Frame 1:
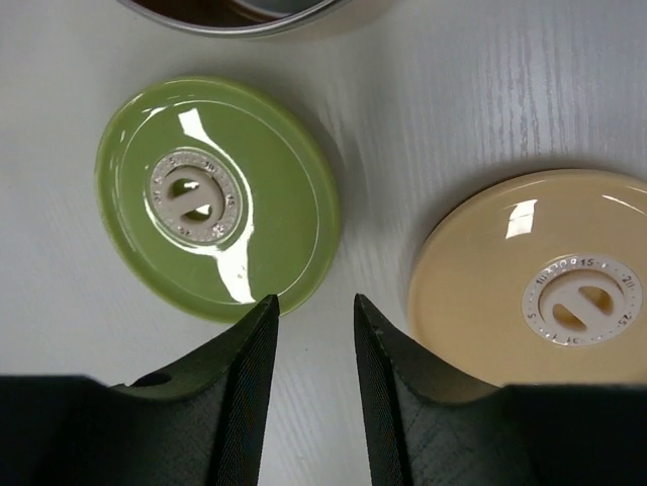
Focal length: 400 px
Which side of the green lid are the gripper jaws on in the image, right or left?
Right
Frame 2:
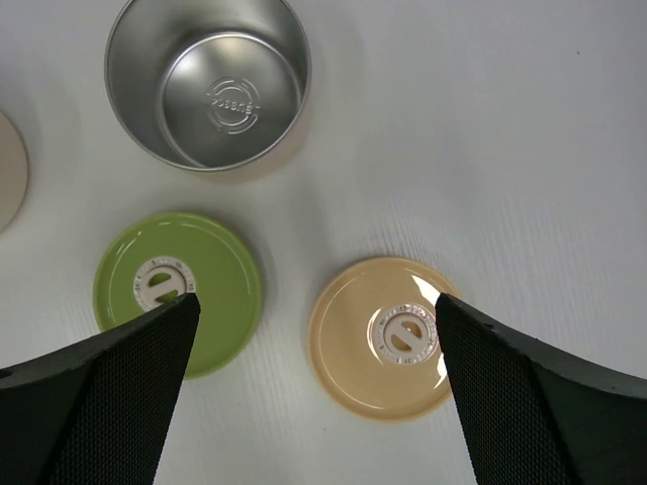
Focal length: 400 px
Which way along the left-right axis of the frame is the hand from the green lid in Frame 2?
Right
